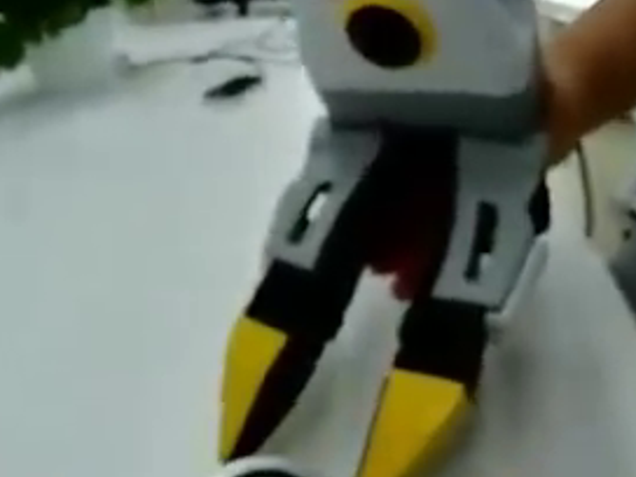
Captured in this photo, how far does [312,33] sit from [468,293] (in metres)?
0.089

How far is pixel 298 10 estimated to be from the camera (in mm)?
140

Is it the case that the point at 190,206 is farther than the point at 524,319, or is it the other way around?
the point at 190,206

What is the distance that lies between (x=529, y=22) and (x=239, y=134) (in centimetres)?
33.9

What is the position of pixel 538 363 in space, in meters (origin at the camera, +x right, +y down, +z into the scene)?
(0.097, 0.052, 0.195)

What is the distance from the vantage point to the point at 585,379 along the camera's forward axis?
0.186 meters

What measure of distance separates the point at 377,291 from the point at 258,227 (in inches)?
3.46

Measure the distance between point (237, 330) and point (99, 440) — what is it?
0.217 feet

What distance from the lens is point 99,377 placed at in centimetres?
18.0

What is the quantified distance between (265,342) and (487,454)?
0.088 meters

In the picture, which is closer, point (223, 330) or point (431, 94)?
point (431, 94)

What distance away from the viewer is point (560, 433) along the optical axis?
6.39 inches

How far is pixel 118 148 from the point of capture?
42.1 cm

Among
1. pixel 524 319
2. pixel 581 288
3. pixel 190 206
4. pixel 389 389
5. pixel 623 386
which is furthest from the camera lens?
pixel 190 206

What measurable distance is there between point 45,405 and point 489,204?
0.175 metres

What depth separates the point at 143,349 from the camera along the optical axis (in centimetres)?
19.7

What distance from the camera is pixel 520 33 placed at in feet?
0.424

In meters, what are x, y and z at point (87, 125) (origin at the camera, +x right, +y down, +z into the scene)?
(-0.250, -0.129, 0.497)

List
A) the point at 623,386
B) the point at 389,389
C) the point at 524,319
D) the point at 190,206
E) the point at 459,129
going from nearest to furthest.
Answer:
the point at 389,389
the point at 459,129
the point at 623,386
the point at 524,319
the point at 190,206

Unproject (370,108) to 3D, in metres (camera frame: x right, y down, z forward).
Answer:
(0.019, -0.044, 0.165)

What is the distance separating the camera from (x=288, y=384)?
0.155 meters

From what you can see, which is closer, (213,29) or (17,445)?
(17,445)

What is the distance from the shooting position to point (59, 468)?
140mm
